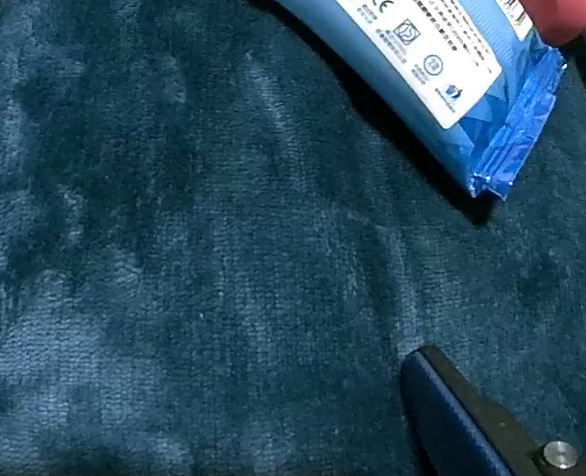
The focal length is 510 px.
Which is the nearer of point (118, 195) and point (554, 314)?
point (118, 195)

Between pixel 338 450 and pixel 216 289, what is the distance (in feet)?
0.14

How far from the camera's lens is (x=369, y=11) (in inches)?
4.62

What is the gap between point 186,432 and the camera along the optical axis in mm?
92

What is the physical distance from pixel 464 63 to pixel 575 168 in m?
0.07

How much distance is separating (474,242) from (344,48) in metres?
0.06

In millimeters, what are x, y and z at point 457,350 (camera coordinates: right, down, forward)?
(40, 26, 115)

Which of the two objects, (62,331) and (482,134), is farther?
(482,134)

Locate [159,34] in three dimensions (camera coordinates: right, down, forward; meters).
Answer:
(-0.033, -0.052, 0.119)

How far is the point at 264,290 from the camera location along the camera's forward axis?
0.346 ft

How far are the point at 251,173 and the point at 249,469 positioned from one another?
0.06 m

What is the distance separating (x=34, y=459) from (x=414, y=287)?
90mm

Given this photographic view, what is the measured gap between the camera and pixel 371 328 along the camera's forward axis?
0.11 m

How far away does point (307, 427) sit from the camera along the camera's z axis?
0.10 meters

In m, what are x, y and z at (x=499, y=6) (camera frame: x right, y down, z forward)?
(0.060, -0.062, 0.122)

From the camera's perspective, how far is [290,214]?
0.11 meters

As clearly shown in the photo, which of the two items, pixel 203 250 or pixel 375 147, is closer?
pixel 203 250

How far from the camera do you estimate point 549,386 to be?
119mm

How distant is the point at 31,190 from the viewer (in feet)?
0.32

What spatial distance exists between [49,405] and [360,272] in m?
0.07

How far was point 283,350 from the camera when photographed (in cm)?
10.2
